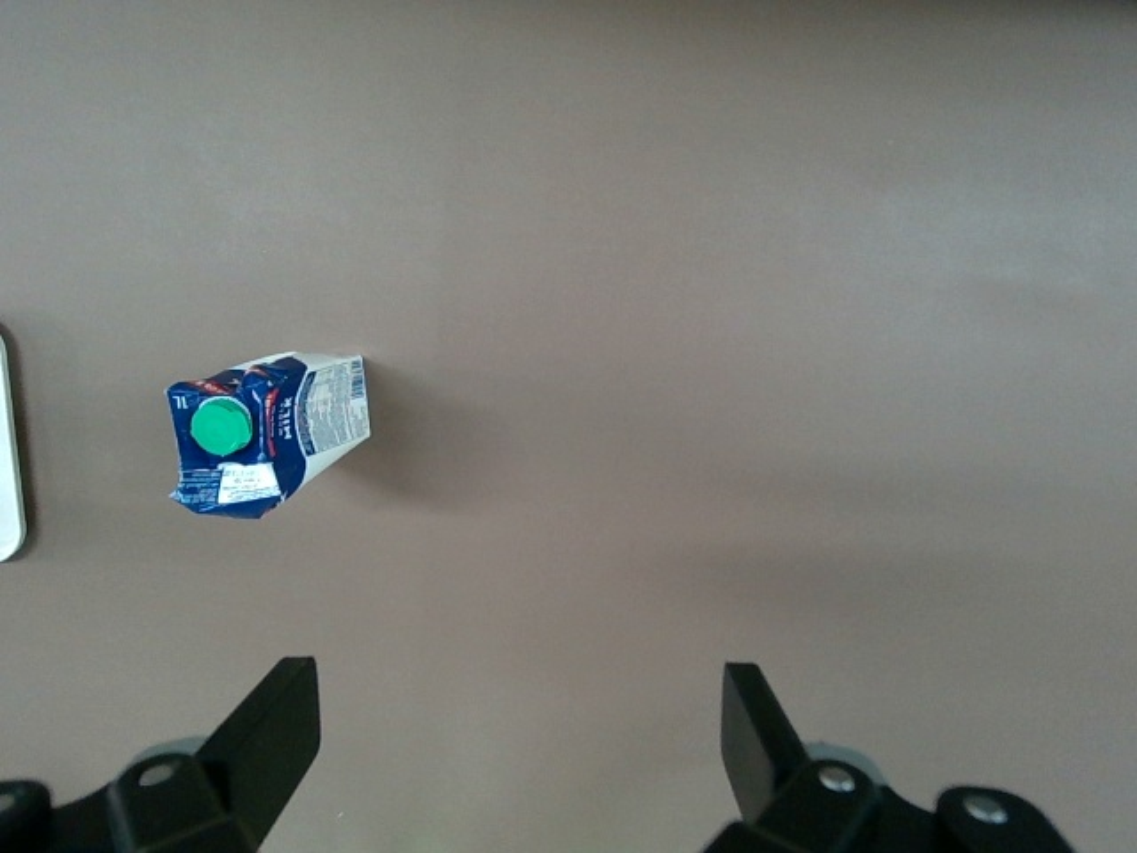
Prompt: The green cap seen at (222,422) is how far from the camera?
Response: Maybe 38.4cm.

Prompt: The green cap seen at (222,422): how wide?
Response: Roughly 3.4cm.

